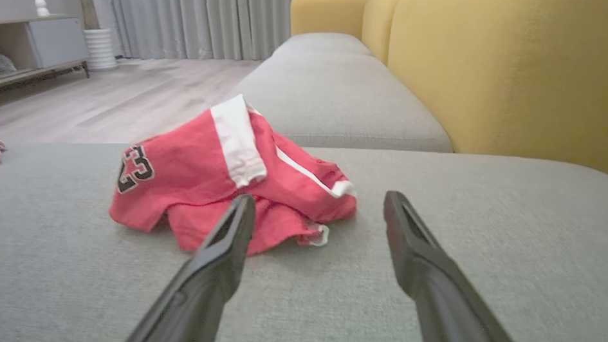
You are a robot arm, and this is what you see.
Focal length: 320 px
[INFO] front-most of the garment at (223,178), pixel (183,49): the garment at (223,178)
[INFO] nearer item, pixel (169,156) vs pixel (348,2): pixel (169,156)
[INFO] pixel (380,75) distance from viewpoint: 106 centimetres
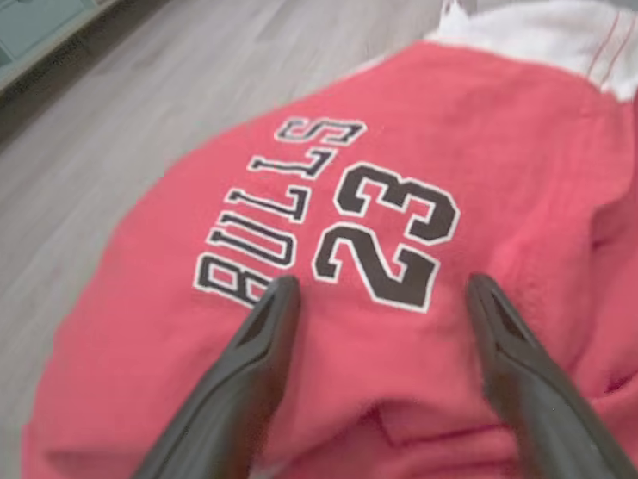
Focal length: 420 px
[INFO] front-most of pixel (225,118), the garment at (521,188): the garment at (521,188)
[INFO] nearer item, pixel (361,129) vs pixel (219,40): pixel (361,129)
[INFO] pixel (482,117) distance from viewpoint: 11 centimetres
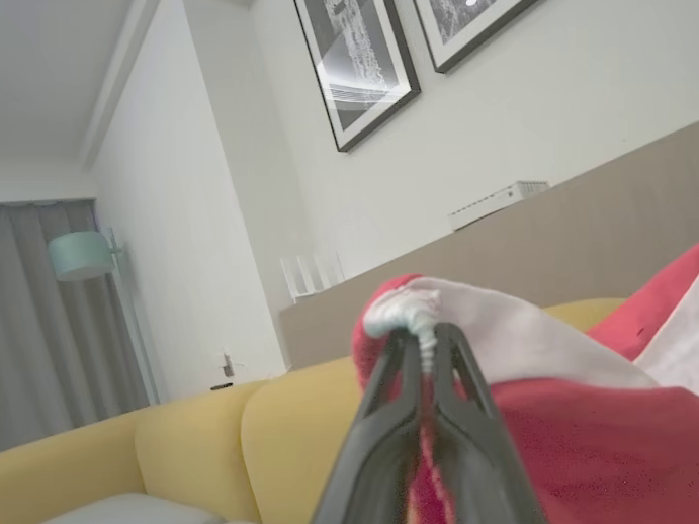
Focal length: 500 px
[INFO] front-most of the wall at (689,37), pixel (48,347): the wall at (689,37)
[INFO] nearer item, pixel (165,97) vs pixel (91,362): pixel (165,97)
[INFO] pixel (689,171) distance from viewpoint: 69 centimetres
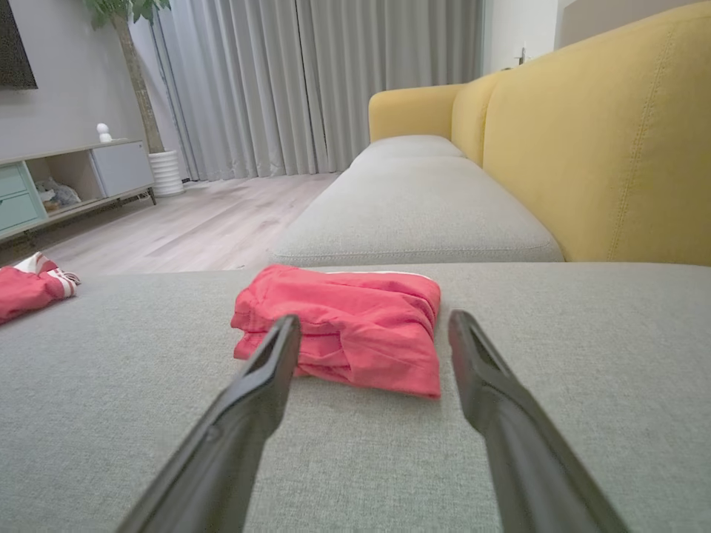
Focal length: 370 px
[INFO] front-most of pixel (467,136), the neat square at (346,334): the neat square at (346,334)
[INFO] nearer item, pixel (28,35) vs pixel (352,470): pixel (352,470)
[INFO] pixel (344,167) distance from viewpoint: 375 centimetres
